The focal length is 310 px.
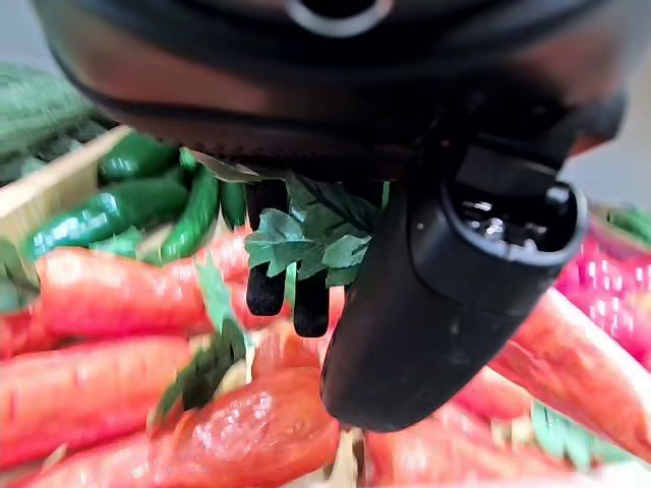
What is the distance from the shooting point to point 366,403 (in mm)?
73

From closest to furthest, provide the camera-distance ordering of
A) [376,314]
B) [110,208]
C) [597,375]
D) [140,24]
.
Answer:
[140,24] → [376,314] → [597,375] → [110,208]

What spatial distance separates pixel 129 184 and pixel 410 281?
11.08 inches

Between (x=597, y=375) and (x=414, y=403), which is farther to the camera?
(x=597, y=375)

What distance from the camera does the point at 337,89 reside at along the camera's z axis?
4.8 cm

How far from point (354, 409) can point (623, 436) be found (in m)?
0.102

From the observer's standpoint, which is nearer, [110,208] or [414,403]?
[414,403]

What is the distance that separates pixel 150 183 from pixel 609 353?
1.061 feet

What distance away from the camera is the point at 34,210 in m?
0.194

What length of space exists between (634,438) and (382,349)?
0.367 ft

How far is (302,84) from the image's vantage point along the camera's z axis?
0.155ft

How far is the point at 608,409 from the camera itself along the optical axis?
10.6cm

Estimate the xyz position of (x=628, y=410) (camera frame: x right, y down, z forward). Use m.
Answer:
(0.099, 0.053, 0.105)

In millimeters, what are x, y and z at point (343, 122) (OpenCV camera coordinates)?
(0, -23, 54)

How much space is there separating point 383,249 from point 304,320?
63 millimetres

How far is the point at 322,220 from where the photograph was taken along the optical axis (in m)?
0.099

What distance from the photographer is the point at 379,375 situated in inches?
2.69

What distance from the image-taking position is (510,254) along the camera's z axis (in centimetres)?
4.9

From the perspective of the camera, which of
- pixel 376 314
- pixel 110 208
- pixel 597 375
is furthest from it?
pixel 110 208

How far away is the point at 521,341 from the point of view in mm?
111

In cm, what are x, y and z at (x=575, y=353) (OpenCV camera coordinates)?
(8.2, 3.4, 10.7)

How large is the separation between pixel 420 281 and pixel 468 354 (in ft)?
0.062

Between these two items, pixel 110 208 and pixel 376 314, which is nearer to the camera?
pixel 376 314
